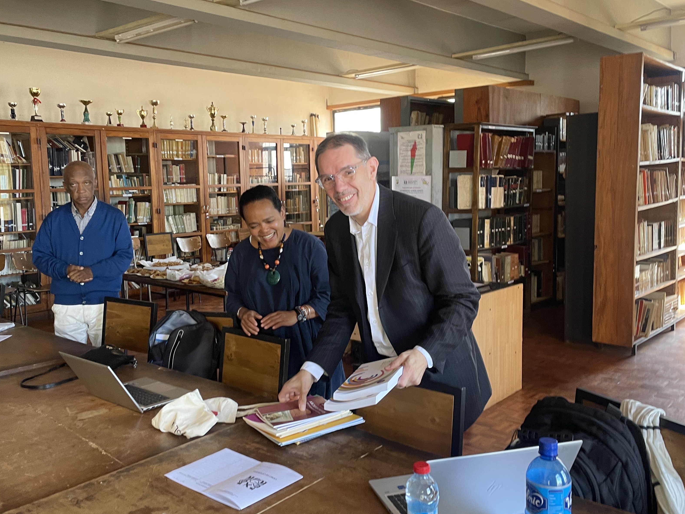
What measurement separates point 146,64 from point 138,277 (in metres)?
4.59

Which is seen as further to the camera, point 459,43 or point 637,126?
point 459,43

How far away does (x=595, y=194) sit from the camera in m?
6.03

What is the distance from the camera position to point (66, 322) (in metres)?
3.88

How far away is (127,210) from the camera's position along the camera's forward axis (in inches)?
340

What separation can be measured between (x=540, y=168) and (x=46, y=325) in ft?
20.9

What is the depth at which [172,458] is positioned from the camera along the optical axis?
1858 millimetres

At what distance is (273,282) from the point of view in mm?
3081

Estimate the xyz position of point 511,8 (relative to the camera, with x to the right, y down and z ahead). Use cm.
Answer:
(163, -240, 604)

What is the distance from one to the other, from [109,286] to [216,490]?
2680 millimetres

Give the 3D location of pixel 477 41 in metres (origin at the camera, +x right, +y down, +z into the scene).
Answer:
(1.93, -3.09, 8.94)

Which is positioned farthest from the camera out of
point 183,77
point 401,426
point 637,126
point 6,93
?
point 183,77

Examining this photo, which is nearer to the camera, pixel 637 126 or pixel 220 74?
pixel 637 126

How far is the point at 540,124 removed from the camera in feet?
25.6

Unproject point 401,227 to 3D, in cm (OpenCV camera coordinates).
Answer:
(20, -10, 213)

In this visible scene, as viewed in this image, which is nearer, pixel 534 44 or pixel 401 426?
pixel 401 426

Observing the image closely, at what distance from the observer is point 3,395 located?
2.51 meters

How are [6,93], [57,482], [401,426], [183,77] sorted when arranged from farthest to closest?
[183,77], [6,93], [401,426], [57,482]

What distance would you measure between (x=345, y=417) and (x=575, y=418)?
71 centimetres

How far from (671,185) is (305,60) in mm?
5330

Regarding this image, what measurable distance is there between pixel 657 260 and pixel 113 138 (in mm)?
6973

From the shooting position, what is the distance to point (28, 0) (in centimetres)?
614

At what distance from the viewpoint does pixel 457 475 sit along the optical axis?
1.38 metres
